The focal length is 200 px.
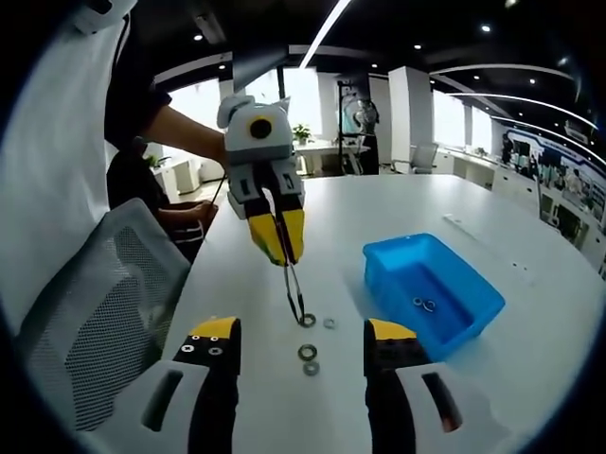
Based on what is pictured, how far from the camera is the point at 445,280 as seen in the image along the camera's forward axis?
0.735 feet

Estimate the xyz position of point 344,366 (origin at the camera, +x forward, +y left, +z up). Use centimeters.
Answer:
(15.7, -3.9, -12.9)

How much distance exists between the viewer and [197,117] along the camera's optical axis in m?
3.502

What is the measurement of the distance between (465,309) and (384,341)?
20.2cm

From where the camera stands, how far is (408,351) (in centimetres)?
6.7

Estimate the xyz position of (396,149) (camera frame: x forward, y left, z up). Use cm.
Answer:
(385.4, -205.3, 181.6)

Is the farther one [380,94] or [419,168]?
[380,94]

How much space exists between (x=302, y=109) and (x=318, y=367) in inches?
178.78

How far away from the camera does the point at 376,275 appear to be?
0.733 ft

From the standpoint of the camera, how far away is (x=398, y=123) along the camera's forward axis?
3.553 metres

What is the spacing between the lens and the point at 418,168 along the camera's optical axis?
213.4cm

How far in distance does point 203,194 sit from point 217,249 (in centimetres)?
355.6

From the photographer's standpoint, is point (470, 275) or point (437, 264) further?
point (437, 264)

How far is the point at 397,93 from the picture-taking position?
10.529 feet

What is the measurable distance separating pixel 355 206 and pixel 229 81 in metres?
4.670

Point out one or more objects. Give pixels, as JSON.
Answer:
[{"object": "tweezers", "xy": [293, 285]}]

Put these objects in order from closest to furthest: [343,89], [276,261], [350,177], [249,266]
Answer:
[276,261], [249,266], [350,177], [343,89]

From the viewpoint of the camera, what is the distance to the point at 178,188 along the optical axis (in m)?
3.441
